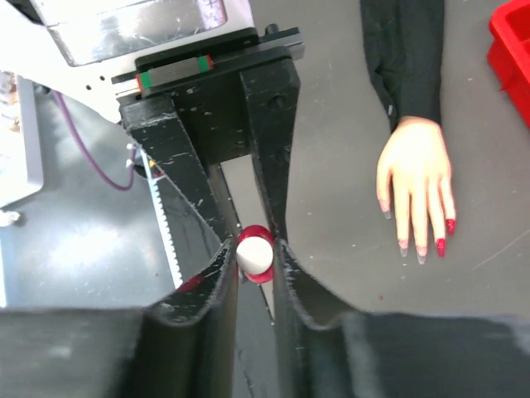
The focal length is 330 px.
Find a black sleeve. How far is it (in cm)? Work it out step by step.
Pixel: (402, 29)
Edges: (367, 65), (440, 65)
Size in pixels = 440 − 367 = 73 px
Physical size ≈ 9.5 cm
Depth = focal length × physical size / size in pixels = 330 × 9.5 / 73 = 42.9 cm
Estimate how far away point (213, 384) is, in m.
0.066
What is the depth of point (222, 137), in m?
0.175
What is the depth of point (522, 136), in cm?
40.9
